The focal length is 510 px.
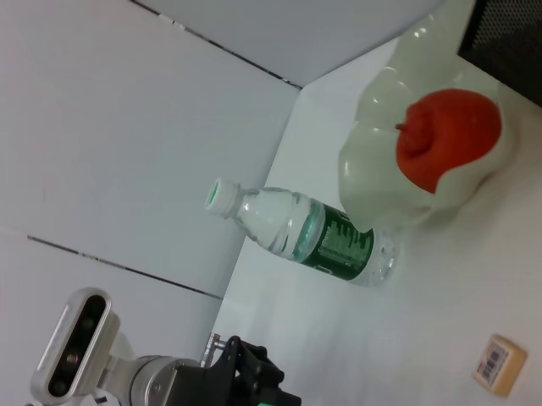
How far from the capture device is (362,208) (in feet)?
1.53

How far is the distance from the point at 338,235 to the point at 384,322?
3.41 inches

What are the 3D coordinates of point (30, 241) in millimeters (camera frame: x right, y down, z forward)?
(-375, 57, 788)

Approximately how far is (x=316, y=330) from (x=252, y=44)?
0.48 metres

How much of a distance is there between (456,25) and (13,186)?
65.1 centimetres

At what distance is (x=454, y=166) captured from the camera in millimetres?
389

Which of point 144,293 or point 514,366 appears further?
point 144,293

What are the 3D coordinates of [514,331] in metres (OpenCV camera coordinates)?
(0.150, 0.081, 0.328)

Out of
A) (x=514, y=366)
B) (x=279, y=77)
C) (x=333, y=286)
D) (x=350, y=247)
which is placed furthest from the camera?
(x=279, y=77)

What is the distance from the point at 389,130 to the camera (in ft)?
1.70

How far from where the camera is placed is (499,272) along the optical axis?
1.171 ft

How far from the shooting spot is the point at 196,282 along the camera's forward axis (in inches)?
34.65

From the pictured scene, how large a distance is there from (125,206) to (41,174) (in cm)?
13.1

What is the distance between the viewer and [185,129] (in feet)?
2.81

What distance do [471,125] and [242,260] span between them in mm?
531

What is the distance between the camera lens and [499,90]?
41.9cm

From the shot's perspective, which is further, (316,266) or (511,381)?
(316,266)

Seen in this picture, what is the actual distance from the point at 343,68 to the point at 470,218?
1.403 feet

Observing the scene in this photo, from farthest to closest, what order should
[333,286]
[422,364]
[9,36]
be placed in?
[9,36] → [333,286] → [422,364]

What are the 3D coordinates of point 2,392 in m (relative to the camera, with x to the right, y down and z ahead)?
(-0.416, 0.286, 0.784)

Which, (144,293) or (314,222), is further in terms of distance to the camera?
(144,293)

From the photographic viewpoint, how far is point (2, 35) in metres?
0.76

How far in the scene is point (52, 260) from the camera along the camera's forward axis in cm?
80.0
